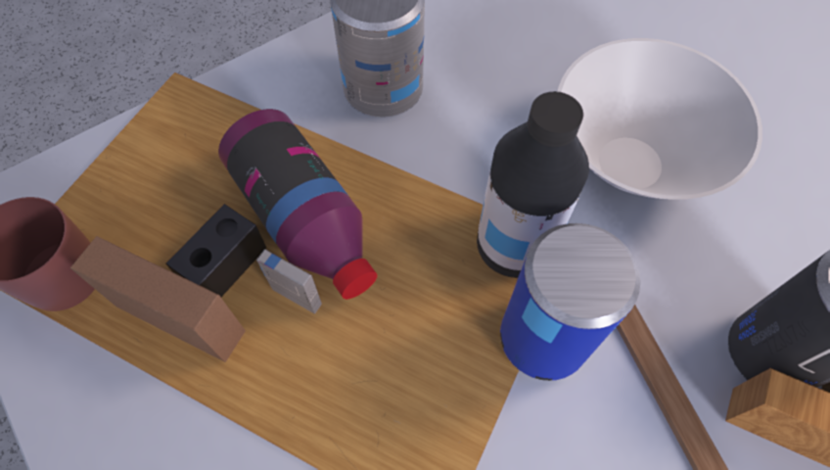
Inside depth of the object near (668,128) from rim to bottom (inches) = 2.7
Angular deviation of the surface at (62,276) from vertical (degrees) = 2
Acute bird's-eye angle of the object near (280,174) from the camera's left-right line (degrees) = 55
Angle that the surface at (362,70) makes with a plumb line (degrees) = 0
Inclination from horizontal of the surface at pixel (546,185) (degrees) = 61
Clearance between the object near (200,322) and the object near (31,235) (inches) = 0.8
